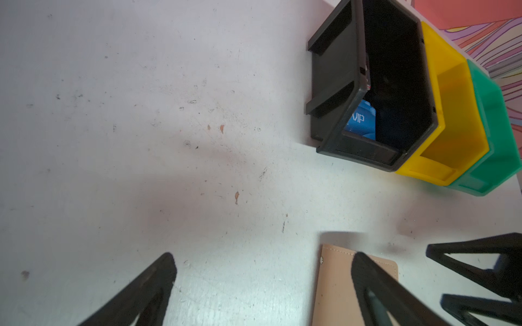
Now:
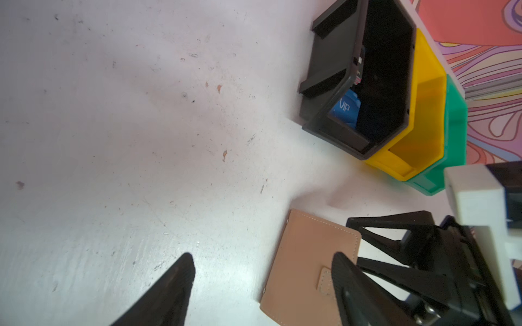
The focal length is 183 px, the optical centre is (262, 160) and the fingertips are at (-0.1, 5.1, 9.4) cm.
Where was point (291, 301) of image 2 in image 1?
out of view
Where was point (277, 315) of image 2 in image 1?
out of view
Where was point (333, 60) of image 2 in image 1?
[337, 74]
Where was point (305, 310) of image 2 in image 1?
out of view
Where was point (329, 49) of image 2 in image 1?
[330, 65]
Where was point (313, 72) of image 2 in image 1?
[317, 90]
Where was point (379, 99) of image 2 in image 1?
[396, 102]
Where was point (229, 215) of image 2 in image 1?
[251, 264]
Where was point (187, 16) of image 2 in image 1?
[182, 66]
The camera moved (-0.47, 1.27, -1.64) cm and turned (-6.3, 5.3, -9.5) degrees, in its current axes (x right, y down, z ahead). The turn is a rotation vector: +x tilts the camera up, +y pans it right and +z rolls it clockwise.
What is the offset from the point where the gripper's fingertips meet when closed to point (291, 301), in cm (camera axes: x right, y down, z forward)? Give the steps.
In image 1: out of view, so can't triangulate
Depth by eye ≈ 18.4 cm
Right of the camera ≈ 2.9 cm
Down from the camera ≈ 13.3 cm
From the fingertips = (right, down, depth) - fingertips = (2.9, 13.3, 18.4) - (-0.1, 5.1, 9.4) = (3.0, 8.2, 9.0) cm
Would closing now pinch that exact spot? no
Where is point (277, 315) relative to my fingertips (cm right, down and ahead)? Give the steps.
In image 1: out of view, so can't triangulate
Depth by eye ≈ 18.5 cm
Right of the camera ≈ 1.6 cm
Down from the camera ≈ 14.8 cm
From the fingertips = (right, down, depth) - fingertips = (1.6, 14.8, 18.5) - (-0.1, 5.1, 9.4) = (1.7, 9.7, 9.1) cm
Would closing now pinch that exact spot? no
